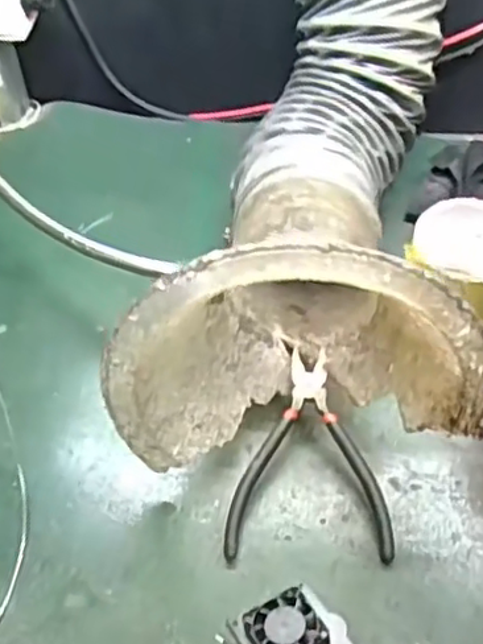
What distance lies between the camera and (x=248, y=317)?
0.521 m

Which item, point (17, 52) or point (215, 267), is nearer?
point (215, 267)

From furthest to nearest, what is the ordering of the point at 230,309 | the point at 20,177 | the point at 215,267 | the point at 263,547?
1. the point at 20,177
2. the point at 230,309
3. the point at 263,547
4. the point at 215,267

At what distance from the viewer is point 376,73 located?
55.9cm

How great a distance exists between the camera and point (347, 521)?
0.466m

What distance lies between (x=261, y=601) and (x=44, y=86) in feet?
1.672

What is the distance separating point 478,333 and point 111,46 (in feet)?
1.533

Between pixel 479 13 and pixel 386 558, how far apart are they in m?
0.435

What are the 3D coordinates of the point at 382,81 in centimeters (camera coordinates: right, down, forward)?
(10.1, -16.8, 55.8)

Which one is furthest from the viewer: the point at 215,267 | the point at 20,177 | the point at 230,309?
the point at 20,177

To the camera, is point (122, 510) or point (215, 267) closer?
point (215, 267)

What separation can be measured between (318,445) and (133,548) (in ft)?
0.479

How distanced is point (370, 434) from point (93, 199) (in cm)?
32.3

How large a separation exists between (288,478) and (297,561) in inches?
2.48

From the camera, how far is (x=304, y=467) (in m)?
0.496

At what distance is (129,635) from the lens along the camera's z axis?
422 millimetres

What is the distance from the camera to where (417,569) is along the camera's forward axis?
445 millimetres

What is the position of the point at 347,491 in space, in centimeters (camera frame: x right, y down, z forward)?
(7.1, 11.3, 47.8)

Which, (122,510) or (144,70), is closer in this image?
(122,510)

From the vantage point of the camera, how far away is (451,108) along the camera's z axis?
0.683 metres

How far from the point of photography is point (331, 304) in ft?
1.787

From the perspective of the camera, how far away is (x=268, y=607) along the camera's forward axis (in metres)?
0.419

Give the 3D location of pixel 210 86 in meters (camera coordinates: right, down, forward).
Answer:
(-0.027, -0.209, 0.721)
